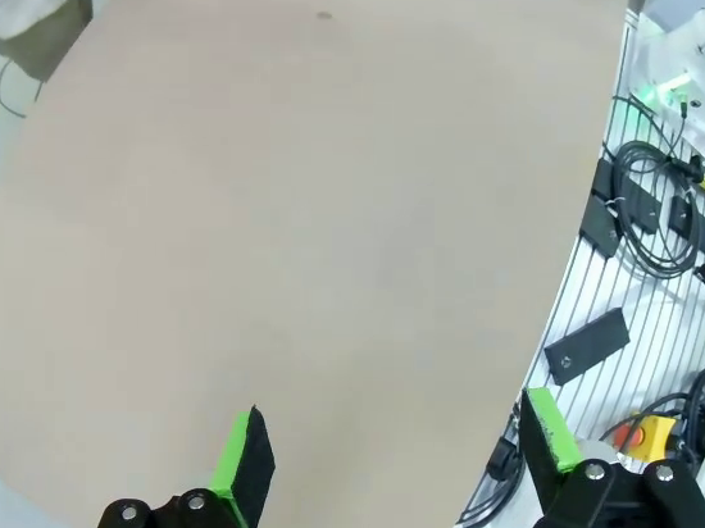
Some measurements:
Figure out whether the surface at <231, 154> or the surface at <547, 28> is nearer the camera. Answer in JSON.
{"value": "surface at <231, 154>"}

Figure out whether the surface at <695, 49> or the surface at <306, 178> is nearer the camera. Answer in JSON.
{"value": "surface at <306, 178>"}

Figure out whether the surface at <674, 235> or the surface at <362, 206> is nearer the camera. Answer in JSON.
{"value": "surface at <362, 206>"}

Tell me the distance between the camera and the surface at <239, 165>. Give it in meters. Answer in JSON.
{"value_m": 0.427}

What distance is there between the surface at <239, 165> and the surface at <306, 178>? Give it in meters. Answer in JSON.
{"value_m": 0.066}

